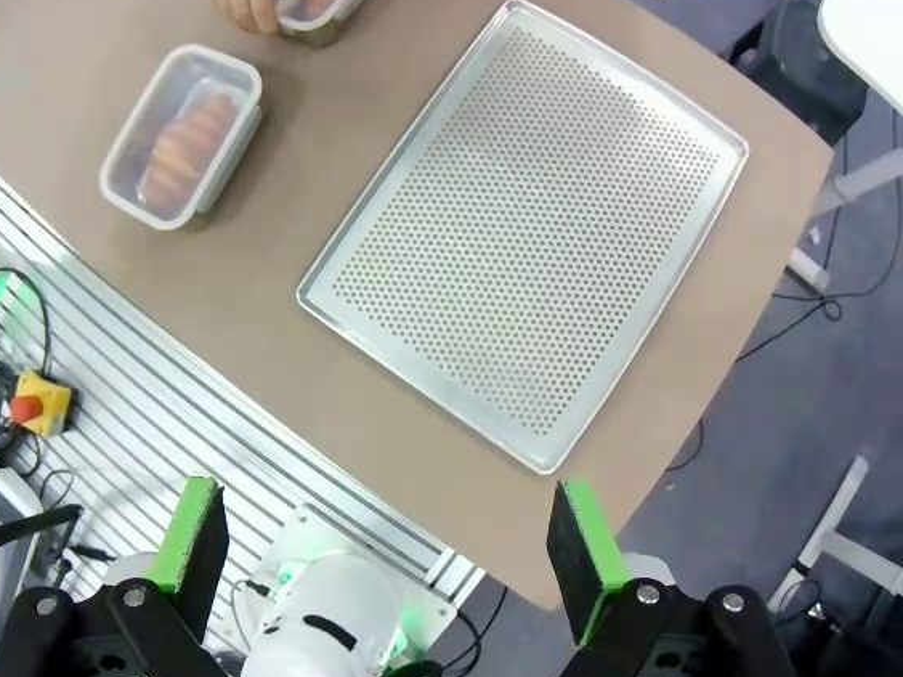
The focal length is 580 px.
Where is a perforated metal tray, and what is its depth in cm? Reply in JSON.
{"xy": [534, 233], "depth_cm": 55.2}
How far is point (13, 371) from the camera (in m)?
0.79
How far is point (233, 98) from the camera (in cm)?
60.5
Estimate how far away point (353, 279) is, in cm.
57.5
